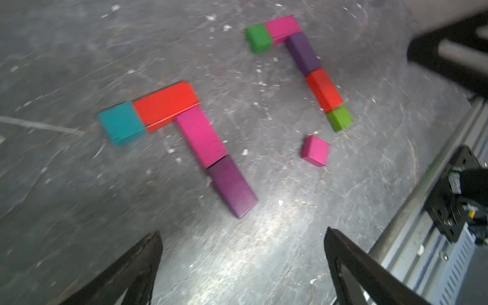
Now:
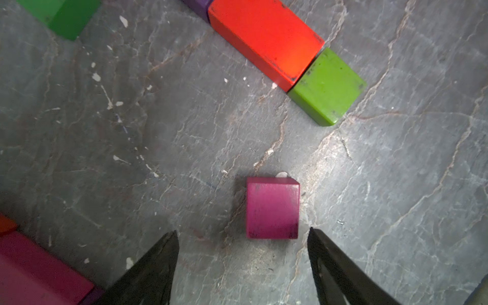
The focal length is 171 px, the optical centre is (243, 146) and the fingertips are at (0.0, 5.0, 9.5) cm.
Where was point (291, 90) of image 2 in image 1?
[330, 112]
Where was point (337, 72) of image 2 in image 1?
[346, 113]
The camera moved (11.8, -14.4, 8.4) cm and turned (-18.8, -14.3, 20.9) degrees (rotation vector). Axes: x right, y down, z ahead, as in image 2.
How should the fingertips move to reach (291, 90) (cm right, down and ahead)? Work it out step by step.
Same point in image 1: (330, 112)
Lens distortion: small
Without the rotation = (330, 112) rotated by (18.8, 14.3, -20.9) degrees = (378, -19)
Shift in y = -19 − 90 = -109 px
Pixels from centre = -19 − 146 = -165 px
Depth = (focal length × move down − pixels from centre × move ahead) ÷ shift = (171 × (-14.4) − (-165) × 8.4) ÷ (-109) = (-2462.4 − (-1386)) ÷ (-109) = -1076.4 ÷ (-109) = 9.9 cm
Right of the camera ≈ 2.8 cm
Down from the camera ≈ -3.0 cm
Offset = (right, down, depth) − fingertips = (2.8, -3.0, 9.9) − (0.0, 5.0, 9.5) = (2.8, -8.0, 0.4) cm
Between the fingers? no
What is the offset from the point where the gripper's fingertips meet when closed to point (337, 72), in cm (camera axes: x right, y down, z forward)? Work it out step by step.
Same point in image 1: (346, 113)
Lens distortion: small
Without the rotation = (346, 113) rotated by (18.8, 14.3, -20.9) degrees = (404, -31)
Shift in y = -31 − 72 = -103 px
Pixels from centre = -31 − 146 = -177 px
Depth = (focal length × move down − pixels from centre × move ahead) ÷ shift = (171 × (-14.4) − (-177) × 8.4) ÷ (-103) = (-2462.4 − (-1486.8)) ÷ (-103) = -975.6 ÷ (-103) = 9.5 cm
Right of the camera ≈ 5.2 cm
Down from the camera ≈ -3.8 cm
Offset = (right, down, depth) − fingertips = (5.2, -3.8, 9.5) − (0.0, 5.0, 9.5) = (5.2, -8.8, 0.0) cm
Between the fingers? no
